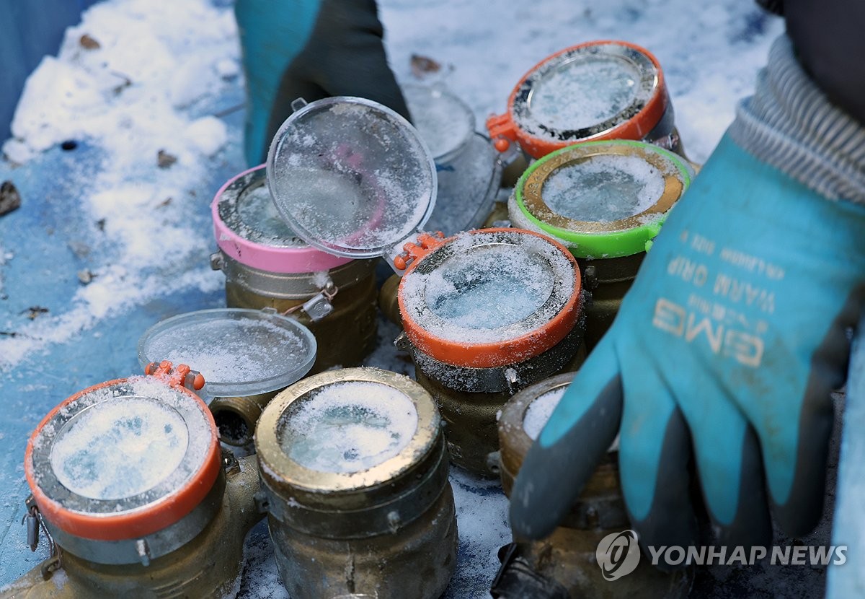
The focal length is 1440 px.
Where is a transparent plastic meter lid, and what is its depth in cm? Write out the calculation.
Pixel: (233, 350)
Opposite edges: (138, 341), (315, 356)
Size in the image = √((315 - 138)² + (356 - 341)²) = 178 px
Actual size ≈ 8.9 cm
Distance = focal length × actual size / size in the image = 1440 × 8.9 / 178 = 72.0 cm
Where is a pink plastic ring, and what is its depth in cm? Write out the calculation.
Pixel: (265, 251)
Opposite edges: (210, 213), (342, 265)
Size in the image = √((342 - 210)² + (265 - 213)²) = 142 px
Actual size ≈ 7.3 cm
Distance = focal length × actual size / size in the image = 1440 × 7.3 / 142 = 74.0 cm
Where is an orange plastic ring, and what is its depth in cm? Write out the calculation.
Pixel: (135, 517)
Opposite edges: (36, 503), (218, 475)
Size in the image = √((218 - 36)² + (503 - 475)²) = 184 px
Actual size ≈ 7.8 cm
Distance = focal length × actual size / size in the image = 1440 × 7.8 / 184 = 61.0 cm
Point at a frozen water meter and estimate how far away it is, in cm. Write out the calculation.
Pixel: (587, 99)
Opposite edges: (487, 120), (665, 87)
Size in the image = √((665 - 487)² + (120 - 87)²) = 181 px
Actual size ≈ 10.2 cm
Distance = focal length × actual size / size in the image = 1440 × 10.2 / 181 = 81.1 cm
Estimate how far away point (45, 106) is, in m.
1.01
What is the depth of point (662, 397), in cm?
54.8
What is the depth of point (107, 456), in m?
0.63
